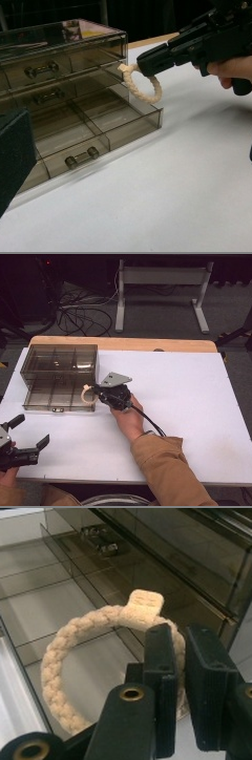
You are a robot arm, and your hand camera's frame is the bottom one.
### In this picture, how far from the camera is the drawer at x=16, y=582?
approximately 243 millimeters

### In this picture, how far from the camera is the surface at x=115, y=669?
approximately 186 millimeters

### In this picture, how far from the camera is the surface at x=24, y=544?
approximately 285 millimeters

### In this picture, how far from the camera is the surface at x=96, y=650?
approximately 196 millimeters

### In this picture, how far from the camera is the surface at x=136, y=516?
approximately 157 millimeters

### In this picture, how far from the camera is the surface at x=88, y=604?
approximately 231 millimeters

